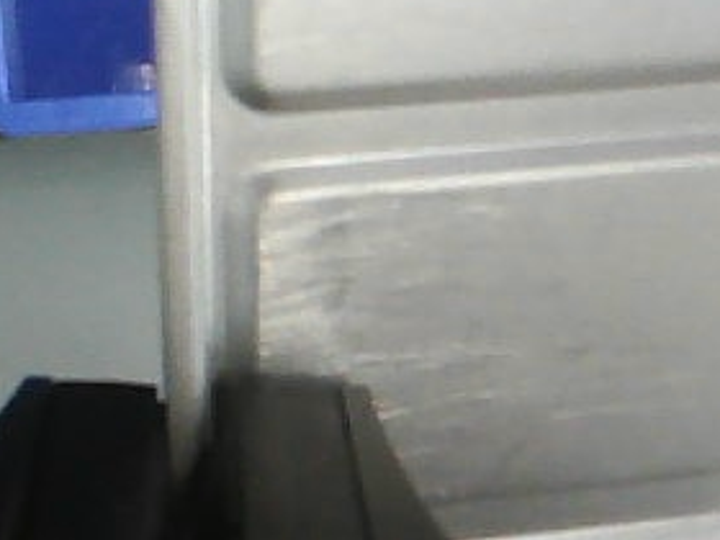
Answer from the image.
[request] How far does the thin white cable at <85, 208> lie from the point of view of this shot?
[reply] The camera can't see the thin white cable from here.
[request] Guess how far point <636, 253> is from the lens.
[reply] Maybe 138 mm.
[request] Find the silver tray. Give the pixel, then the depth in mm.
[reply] <610, 153>, 134 mm
